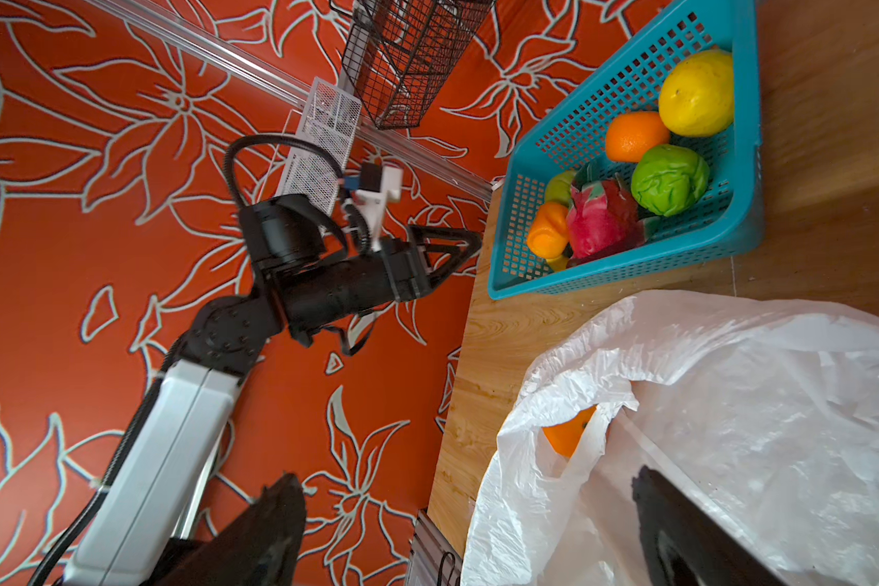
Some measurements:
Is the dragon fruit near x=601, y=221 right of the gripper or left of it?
right
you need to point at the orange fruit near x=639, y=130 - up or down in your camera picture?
up
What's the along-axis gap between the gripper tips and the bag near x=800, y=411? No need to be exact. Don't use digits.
thirteen centimetres
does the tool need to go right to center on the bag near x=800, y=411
yes
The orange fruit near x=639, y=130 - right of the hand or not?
yes
